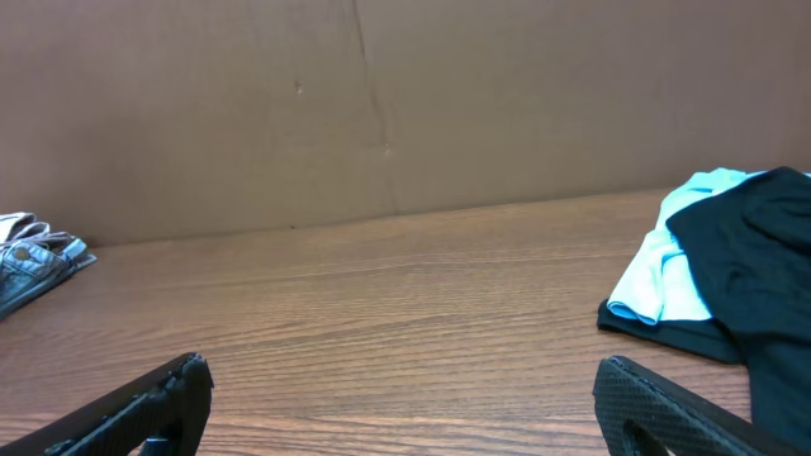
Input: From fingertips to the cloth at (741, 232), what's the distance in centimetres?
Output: around 43.2 centimetres
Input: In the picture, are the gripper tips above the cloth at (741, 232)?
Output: no
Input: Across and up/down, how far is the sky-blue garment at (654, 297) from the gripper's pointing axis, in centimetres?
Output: right by 20.9 centimetres and down by 12.4 centimetres
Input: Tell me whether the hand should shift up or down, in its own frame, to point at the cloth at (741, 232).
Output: down
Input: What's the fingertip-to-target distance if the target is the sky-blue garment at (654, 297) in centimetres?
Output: around 32.4 centimetres
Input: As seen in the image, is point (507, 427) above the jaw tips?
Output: no
